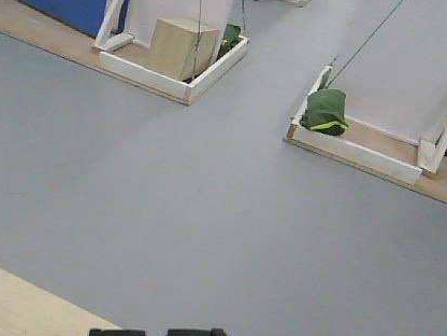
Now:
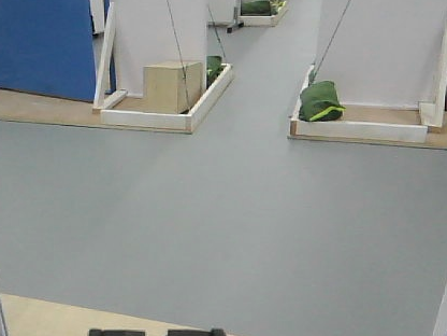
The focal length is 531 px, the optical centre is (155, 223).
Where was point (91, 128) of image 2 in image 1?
[86, 68]
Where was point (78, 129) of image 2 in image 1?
[72, 65]
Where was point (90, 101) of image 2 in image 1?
[93, 36]
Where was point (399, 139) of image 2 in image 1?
[390, 174]
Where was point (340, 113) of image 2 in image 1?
[342, 130]
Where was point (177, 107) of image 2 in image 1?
[181, 73]
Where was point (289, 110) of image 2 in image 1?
[292, 110]
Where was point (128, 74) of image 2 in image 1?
[140, 17]
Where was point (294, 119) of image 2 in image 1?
[296, 122]
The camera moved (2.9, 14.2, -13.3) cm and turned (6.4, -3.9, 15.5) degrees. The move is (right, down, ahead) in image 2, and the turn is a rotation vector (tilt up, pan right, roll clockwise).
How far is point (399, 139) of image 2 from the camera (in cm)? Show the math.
In image 1: (390, 174)
Lens distortion: small
With the camera's turn undone = (390, 174) rotated by (-6.4, 3.9, -15.5) degrees = (417, 165)
Parallax in y = 165 - 139 = 26 px
Pixels from centre = 165 - 223 = -58 px
Depth = (focal length × move down - pixels from centre × move ahead) / parallax = (531 × 14.2 - (-58) × (-13.3)) / 26 = (7540.2 - 771.4) / 26 = 6768.8 / 26 = 260.3 cm
